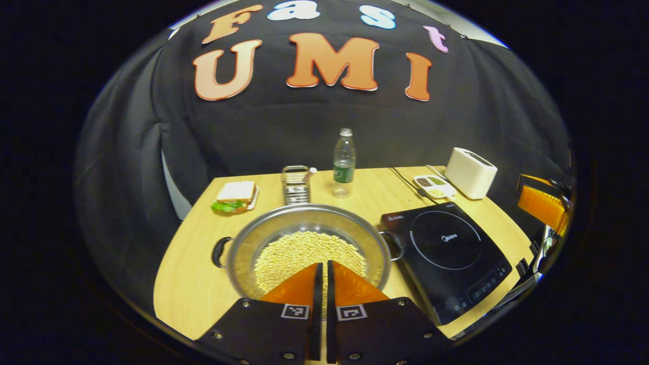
Of the point at x=263, y=303 and the point at x=251, y=160, which one is farther from the camera? the point at x=251, y=160
Given the point at x=433, y=96 and the point at x=351, y=215, return the one farther from the camera. the point at x=433, y=96
How far is the point at x=230, y=156 from me, looking through this camera? 64.3 cm
Report the depth value at the point at x=372, y=102. 57.7 cm
is the camera less than 100 cm away from the point at x=279, y=121
(Y/N) Y
